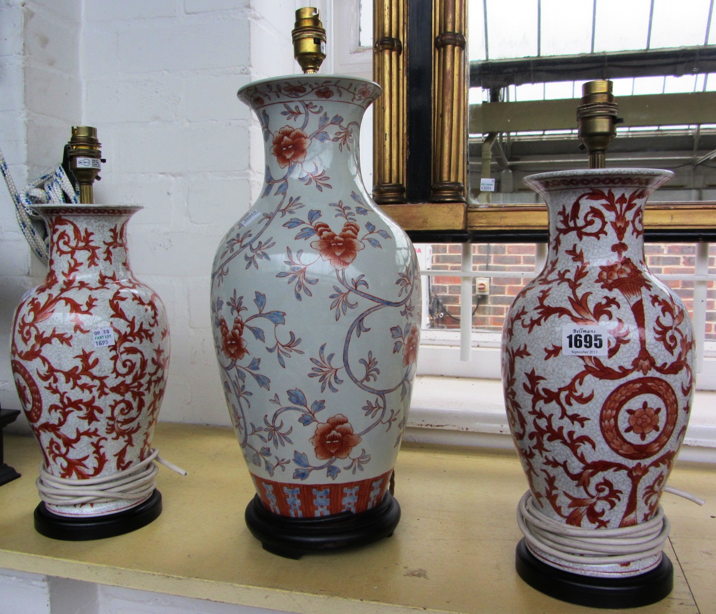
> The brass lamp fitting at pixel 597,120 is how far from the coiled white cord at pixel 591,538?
I'd say 0.38 meters.
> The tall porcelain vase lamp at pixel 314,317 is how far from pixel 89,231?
I'd say 0.29 meters.
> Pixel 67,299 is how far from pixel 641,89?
I'd say 0.74 meters.
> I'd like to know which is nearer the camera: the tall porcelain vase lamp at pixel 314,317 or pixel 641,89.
The tall porcelain vase lamp at pixel 314,317 is nearer the lens.
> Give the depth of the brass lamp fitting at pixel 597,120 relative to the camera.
I'd estimate 0.92 meters.
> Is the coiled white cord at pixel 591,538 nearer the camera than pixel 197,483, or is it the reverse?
The coiled white cord at pixel 591,538, I think.
